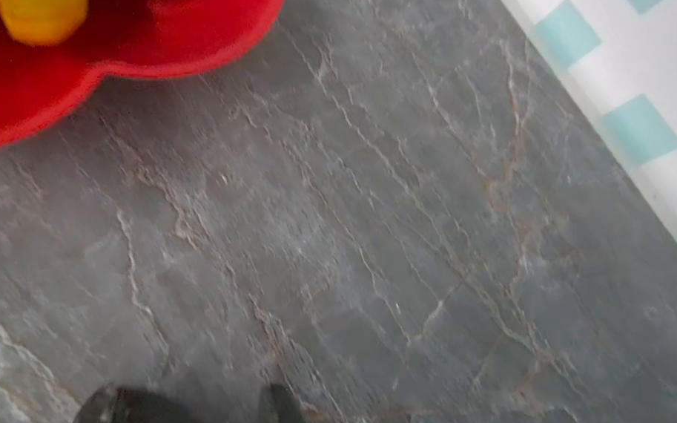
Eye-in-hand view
the surface at (148,360) depth estimate = 0.16 m
more remote of the surface at (34,342) and the surface at (212,317) = the surface at (212,317)
the surface at (402,307) vs the surface at (172,325) nearer = the surface at (172,325)
viewer distance to the surface at (537,303) = 0.23 m
depth reading for the surface at (323,297) = 0.19 m
measured distance the surface at (172,325) to the surface at (323,297) = 0.06 m
direct distance the surface at (212,317)–the surface at (537,303) = 0.13 m
